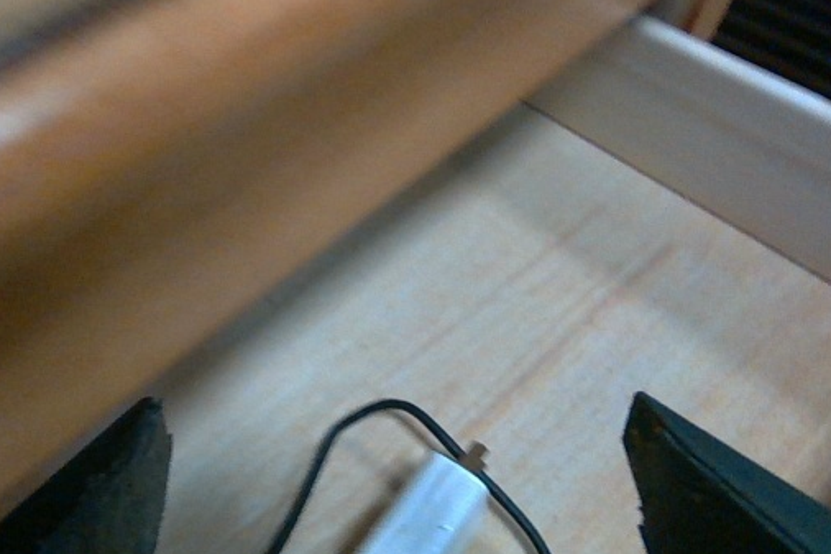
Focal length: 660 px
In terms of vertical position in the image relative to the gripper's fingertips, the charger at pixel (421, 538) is further down.
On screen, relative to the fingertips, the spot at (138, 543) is lower.
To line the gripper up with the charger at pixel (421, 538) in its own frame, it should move 2 centimeters right and 11 centimeters down.
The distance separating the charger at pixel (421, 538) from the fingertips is 13 centimeters.
